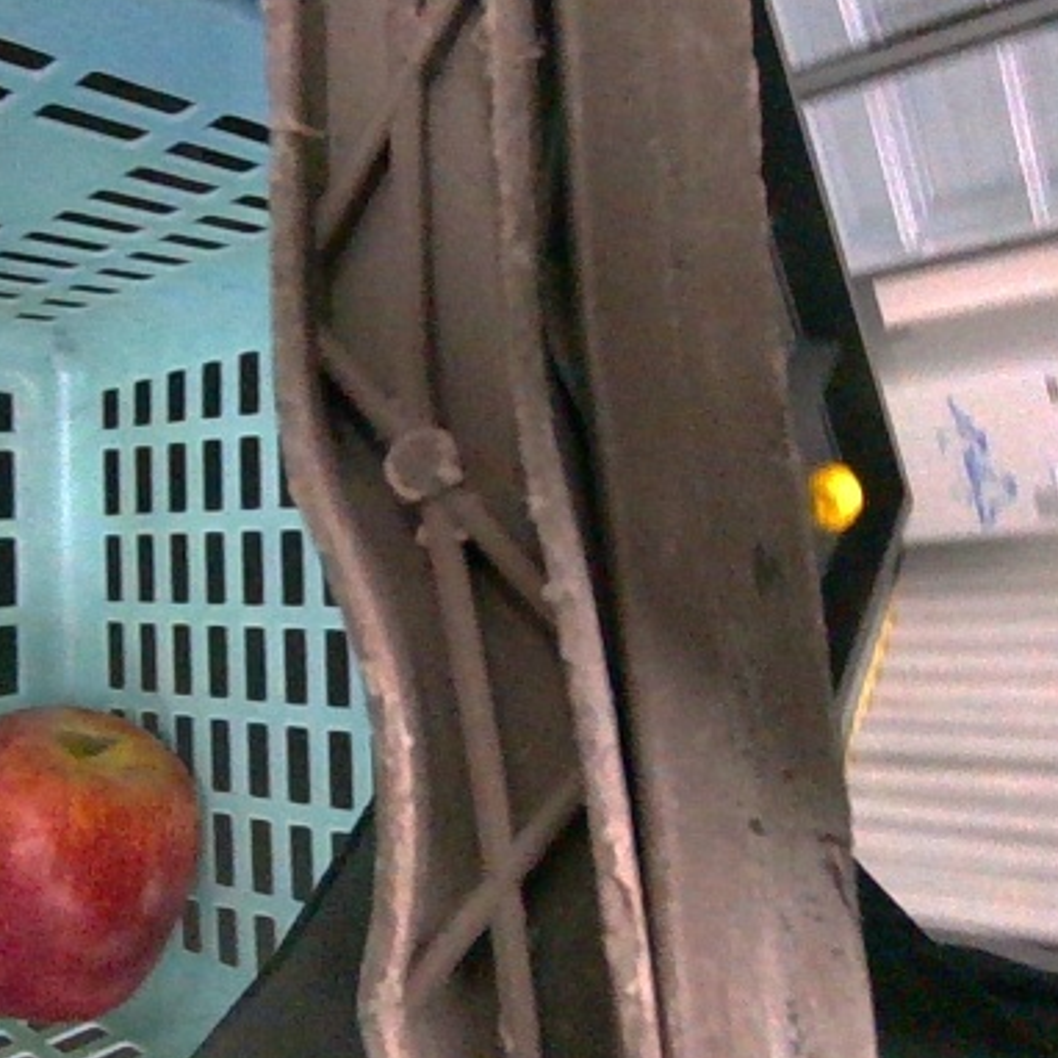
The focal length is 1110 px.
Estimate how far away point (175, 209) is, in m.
0.254
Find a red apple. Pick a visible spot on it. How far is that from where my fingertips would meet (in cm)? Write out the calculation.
Where the fingertips would meet: pixel (558, 718), depth ≈ 10.2 cm
Red apple: pixel (40, 862), depth ≈ 28.0 cm
Forward = object depth − fingertip depth = 28.0 − 10.2 = 17.8 cm
Right of the fingertips ≈ -11.6 cm
Down from the fingertips ≈ 7.5 cm
Total distance = √(forward² + right² + down²) = √(17.8² + (-11.6)² + 7.5²) = 22.5 cm
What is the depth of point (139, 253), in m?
0.285
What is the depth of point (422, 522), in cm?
7.2
